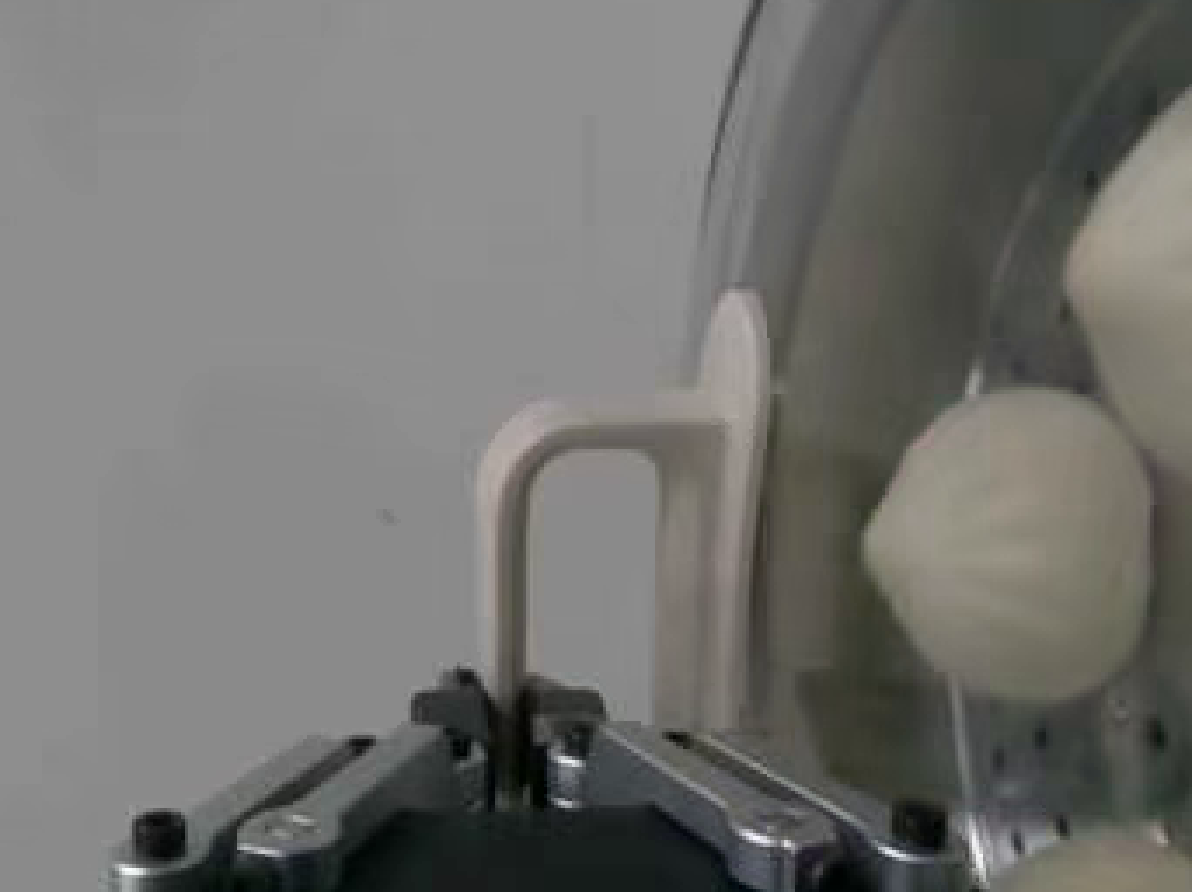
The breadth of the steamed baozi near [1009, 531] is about 62 millimetres.
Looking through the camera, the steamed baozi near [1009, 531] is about 248 millimetres away.
